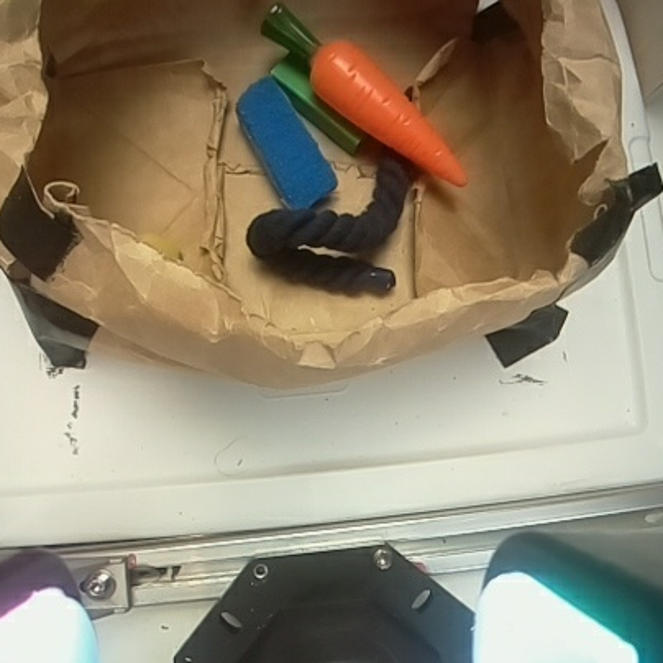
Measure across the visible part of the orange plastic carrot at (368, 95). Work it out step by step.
Physical span ≈ 2.5 cm
Endpoints: (347, 117), (387, 78)
Span in pixels = sqrt((387 - 347)^2 + (117 - 78)^2) = 56 px
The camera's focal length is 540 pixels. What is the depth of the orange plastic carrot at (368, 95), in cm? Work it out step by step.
Distance from the camera = focal length * physical span / span in pixels = 540 * 2.5 / 56 = 24.1 cm
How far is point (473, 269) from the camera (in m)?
0.276
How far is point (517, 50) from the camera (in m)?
0.262
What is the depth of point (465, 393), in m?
0.276
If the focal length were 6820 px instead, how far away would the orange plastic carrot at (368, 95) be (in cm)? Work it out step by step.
Distance from the camera = focal length * physical span / span in pixels = 6820 * 2.5 / 56 = 304.5 cm
